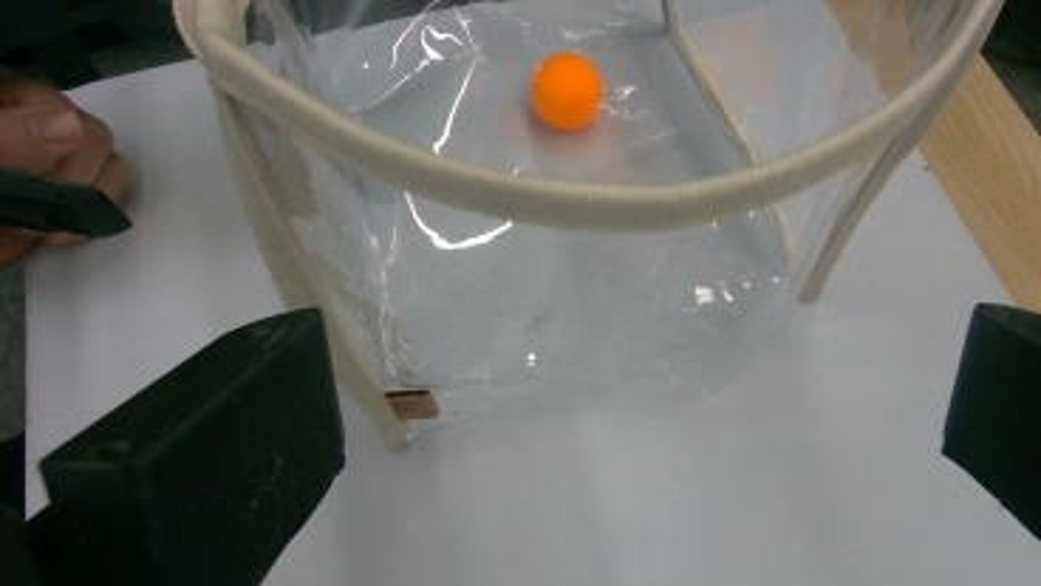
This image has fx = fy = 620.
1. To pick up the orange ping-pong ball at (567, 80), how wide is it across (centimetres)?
3.9 cm
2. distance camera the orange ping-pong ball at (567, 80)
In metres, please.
0.340 m
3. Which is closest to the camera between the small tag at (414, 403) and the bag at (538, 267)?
the small tag
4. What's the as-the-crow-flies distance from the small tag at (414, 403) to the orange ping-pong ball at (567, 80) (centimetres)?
20.0 cm
